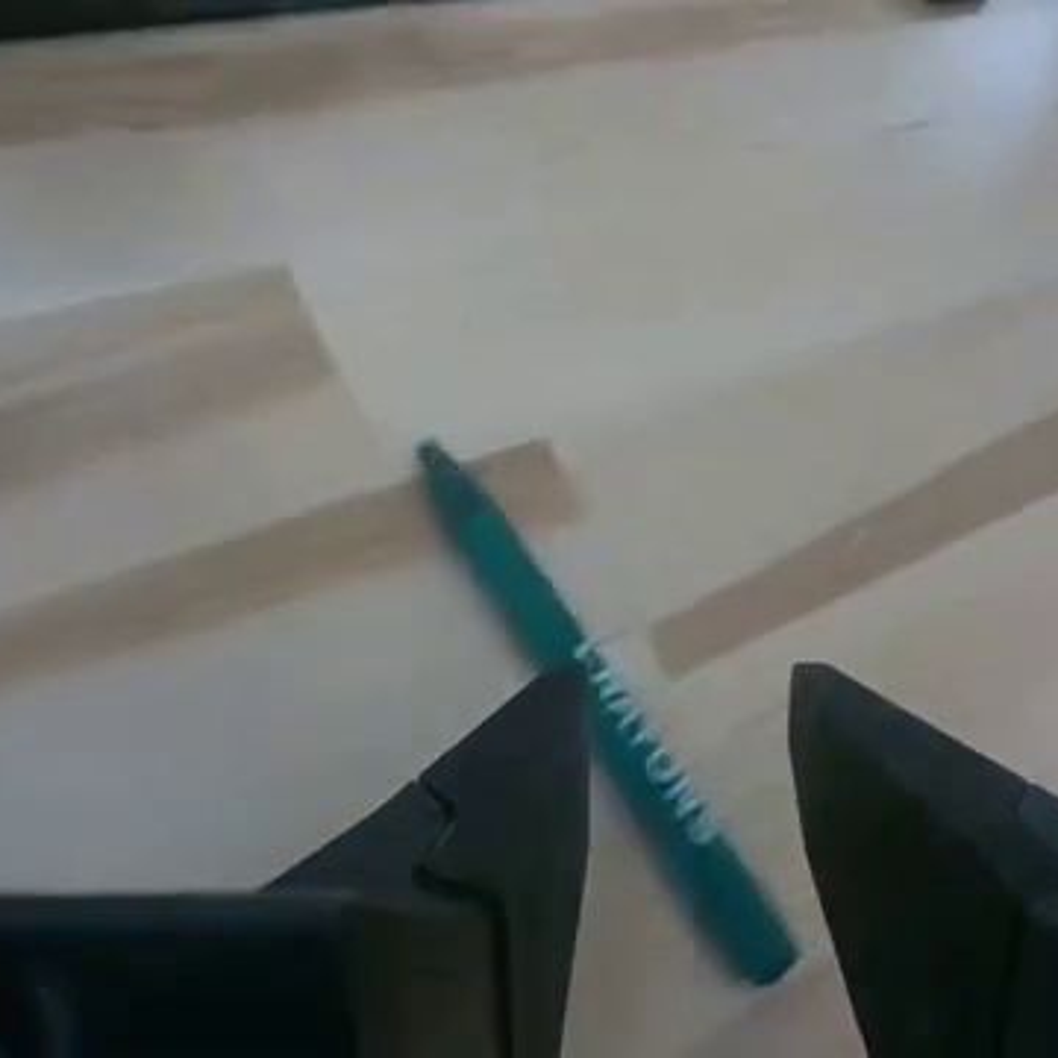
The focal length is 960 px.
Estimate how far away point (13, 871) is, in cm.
11.0
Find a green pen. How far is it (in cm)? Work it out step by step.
Pixel: (733, 912)
Opposite edges: (427, 445), (775, 976)
Span in the image = √((775 - 427)² + (976 - 445)²) = 635 px
True span ≈ 9.1 cm
Distance = focal length × true span / span in the image = 960 × 9.1 / 635 = 13.8 cm
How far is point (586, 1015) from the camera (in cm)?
12.1
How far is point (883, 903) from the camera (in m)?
0.079
